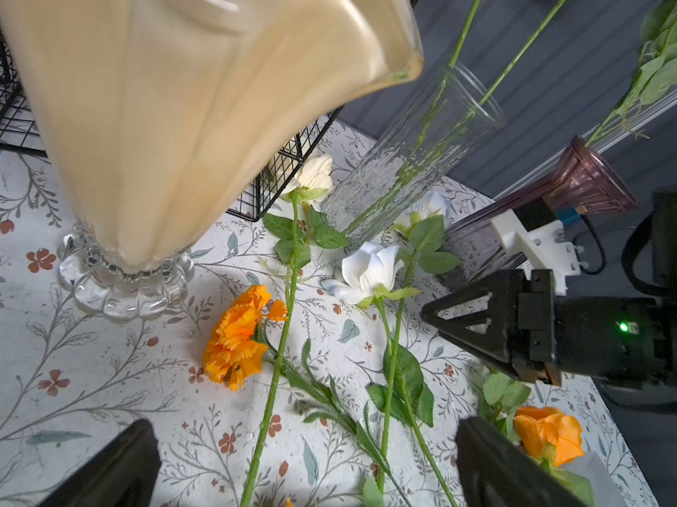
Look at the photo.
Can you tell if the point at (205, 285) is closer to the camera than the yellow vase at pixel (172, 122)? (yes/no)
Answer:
No
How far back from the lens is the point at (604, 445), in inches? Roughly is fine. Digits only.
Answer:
20
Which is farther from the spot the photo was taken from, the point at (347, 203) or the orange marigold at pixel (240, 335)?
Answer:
point at (347, 203)
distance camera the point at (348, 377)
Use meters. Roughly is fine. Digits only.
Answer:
0.30
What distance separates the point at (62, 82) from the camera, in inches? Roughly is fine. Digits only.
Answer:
3
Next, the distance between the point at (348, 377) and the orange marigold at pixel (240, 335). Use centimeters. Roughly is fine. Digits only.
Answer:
13
